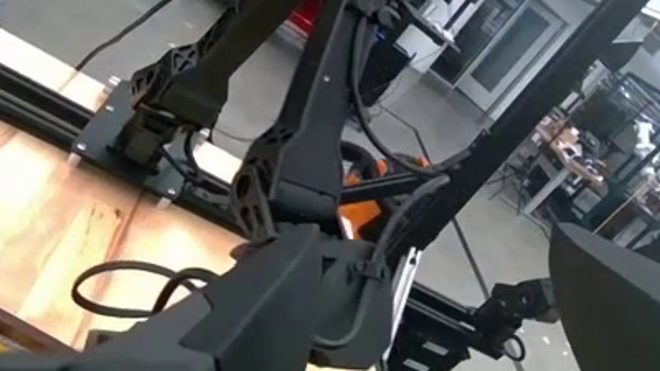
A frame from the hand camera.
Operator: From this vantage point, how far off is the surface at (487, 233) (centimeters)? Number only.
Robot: 412.9
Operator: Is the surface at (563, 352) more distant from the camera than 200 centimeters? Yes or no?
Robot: Yes
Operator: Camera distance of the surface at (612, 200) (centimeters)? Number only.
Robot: 465.6
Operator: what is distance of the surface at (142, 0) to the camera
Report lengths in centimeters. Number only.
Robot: 351.4
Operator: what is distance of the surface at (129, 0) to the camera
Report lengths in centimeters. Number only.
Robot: 338.2
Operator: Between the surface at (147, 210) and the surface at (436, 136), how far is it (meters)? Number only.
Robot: 4.406
